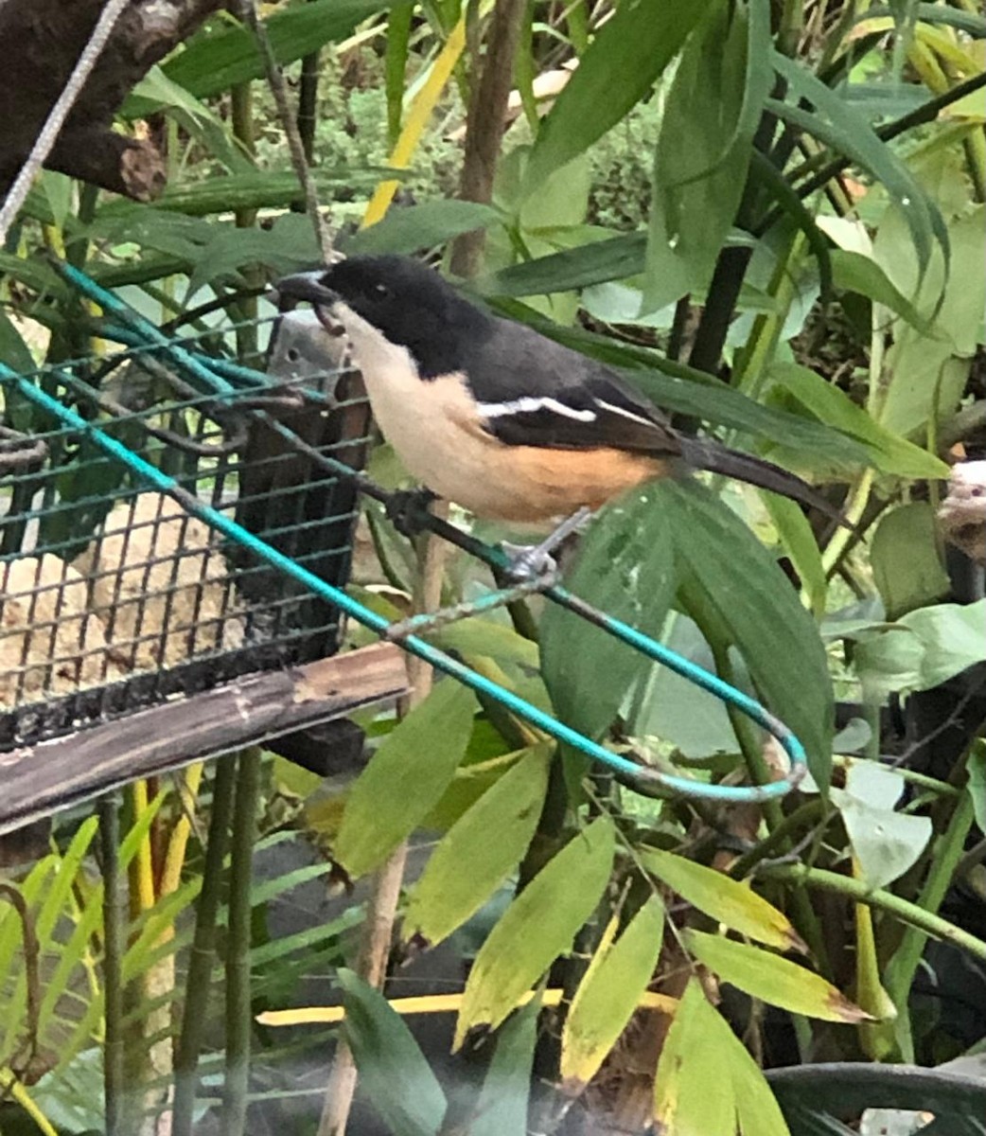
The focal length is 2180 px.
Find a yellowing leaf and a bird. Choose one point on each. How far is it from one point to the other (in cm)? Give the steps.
Yellowing leaf: at (537, 927), depth ≈ 78.8 cm
Bird: at (501, 399), depth ≈ 74.5 cm
Difference across the image ≈ 18.8 cm
Depth difference = 78.8 - 74.5 = 4.3 cm
Total distance = sqrt(difference across the image^2 + depth difference^2) = sqrt(18.8^2 + 4.3^2) = 19.3 cm
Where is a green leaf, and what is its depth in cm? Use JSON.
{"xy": [748, 612], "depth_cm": 71.1}
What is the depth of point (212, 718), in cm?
65.5
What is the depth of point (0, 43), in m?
0.64
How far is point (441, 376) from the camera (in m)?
0.74
